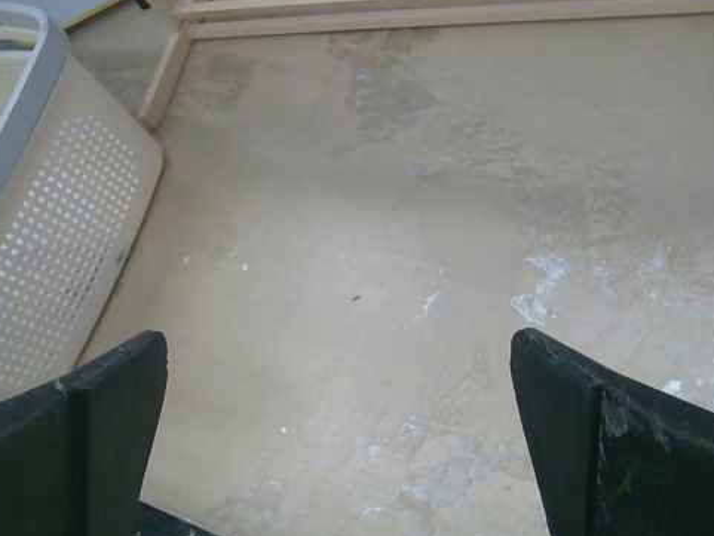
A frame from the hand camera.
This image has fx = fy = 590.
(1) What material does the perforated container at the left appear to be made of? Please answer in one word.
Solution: Plastic
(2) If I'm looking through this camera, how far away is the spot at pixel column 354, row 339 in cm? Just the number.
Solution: 50.3
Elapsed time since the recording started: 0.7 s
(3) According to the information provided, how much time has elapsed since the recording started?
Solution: 0.7 seconds
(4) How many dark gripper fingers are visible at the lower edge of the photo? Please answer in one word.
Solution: Two
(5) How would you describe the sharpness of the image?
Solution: The image is somewhat soft, with limited fine detail.
